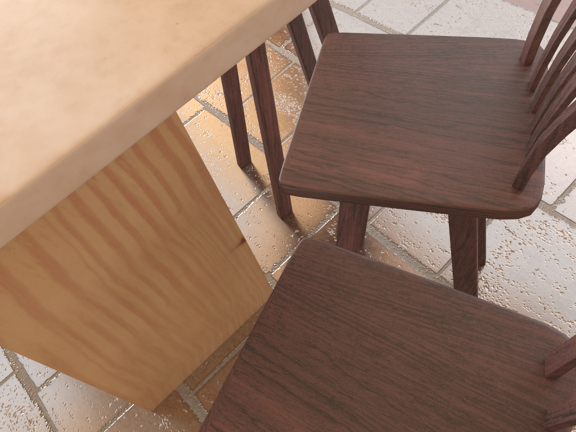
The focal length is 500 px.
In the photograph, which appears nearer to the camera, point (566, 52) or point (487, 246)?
point (566, 52)

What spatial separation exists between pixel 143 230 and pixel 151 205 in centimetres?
6

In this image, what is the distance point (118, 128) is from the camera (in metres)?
0.44

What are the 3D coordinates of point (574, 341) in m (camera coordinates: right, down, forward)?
(0.32, 0.14, 0.56)

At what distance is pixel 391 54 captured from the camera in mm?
976

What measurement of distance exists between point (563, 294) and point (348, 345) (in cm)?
111

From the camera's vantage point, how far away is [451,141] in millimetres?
844

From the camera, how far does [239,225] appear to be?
1.86m

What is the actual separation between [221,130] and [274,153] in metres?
0.61

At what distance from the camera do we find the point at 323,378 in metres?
0.68

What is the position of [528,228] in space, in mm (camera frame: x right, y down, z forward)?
(794, 40, 1647)

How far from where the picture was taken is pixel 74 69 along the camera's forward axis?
480 mm

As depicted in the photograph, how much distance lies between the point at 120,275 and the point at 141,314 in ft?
0.59

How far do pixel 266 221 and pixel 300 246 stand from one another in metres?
1.06

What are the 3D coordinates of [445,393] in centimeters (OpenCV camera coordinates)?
(20, 23, 64)

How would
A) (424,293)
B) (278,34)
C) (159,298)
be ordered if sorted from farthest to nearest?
(278,34) → (159,298) → (424,293)

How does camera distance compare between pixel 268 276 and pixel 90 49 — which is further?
pixel 268 276

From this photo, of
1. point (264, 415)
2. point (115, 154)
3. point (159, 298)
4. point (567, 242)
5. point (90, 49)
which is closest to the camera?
point (115, 154)

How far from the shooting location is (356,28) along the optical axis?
2.30 m

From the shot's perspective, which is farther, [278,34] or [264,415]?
[278,34]

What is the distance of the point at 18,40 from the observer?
52 cm

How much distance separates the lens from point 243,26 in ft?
1.56

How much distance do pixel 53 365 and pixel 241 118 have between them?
1019 mm
